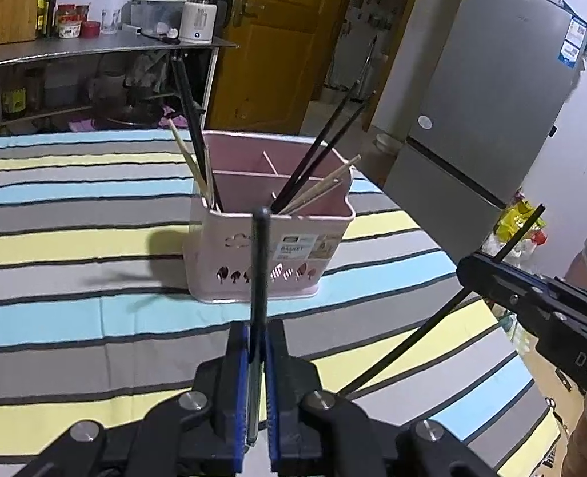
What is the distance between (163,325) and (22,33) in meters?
1.451

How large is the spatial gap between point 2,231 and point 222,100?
1.539 metres

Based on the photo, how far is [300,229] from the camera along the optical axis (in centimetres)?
32.0

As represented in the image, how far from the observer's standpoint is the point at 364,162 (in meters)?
2.573

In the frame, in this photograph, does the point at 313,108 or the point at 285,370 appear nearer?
the point at 285,370

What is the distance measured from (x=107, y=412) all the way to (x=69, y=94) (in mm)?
1519

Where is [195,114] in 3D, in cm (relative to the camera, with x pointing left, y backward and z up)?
(6.9, -23.3, 8.9)

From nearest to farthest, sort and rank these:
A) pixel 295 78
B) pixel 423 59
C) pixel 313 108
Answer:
pixel 295 78
pixel 423 59
pixel 313 108

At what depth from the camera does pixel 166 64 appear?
149.5 centimetres

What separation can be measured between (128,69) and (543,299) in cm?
176.5

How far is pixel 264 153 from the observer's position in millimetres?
357

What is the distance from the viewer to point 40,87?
3.606 feet

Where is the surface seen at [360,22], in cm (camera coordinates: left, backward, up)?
(-83.2, -342.3, 244.0)

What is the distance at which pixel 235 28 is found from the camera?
1.448 m

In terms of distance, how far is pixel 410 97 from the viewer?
111.91 inches

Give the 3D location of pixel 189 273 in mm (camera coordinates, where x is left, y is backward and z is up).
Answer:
(106, -349, -36)

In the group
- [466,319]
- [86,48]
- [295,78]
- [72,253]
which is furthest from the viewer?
[295,78]

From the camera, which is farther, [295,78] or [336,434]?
[295,78]

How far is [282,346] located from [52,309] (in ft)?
0.903

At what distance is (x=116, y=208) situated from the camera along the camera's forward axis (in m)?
0.395

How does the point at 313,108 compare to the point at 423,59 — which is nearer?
the point at 423,59

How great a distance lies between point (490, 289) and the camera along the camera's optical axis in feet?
0.552

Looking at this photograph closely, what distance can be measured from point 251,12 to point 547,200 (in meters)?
1.701
